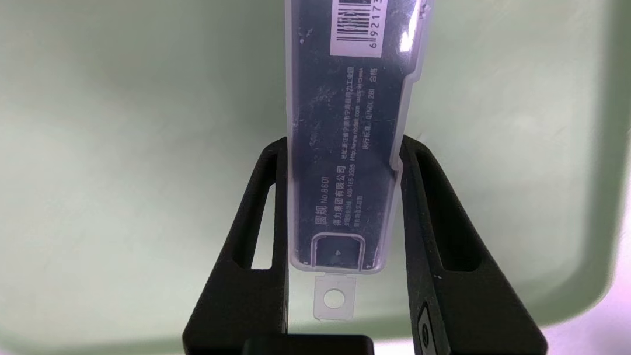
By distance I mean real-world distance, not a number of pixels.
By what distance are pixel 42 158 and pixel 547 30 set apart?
21.7cm

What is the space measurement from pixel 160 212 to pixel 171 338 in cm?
11.8

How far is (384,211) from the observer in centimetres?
12.1

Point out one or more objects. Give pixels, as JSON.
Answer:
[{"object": "slim clear case", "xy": [346, 131]}]

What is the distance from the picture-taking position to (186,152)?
16.6 cm

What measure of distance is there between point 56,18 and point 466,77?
152 millimetres

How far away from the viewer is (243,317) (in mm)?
68

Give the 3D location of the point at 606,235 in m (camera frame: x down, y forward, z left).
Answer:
(0.025, 0.170, -0.129)

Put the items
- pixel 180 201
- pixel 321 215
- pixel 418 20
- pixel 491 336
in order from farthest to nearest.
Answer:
pixel 180 201
pixel 321 215
pixel 418 20
pixel 491 336

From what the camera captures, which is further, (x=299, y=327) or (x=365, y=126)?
(x=299, y=327)

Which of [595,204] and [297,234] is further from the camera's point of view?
[595,204]

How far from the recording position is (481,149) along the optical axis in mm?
152

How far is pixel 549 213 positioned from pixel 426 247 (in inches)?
4.62

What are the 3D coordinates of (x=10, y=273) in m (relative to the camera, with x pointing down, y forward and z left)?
(0.061, 0.235, 0.193)

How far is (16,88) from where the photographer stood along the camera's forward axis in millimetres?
155

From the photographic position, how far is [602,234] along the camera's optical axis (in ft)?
0.557

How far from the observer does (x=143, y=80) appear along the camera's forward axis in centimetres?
14.8

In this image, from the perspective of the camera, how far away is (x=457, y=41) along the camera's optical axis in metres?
0.128
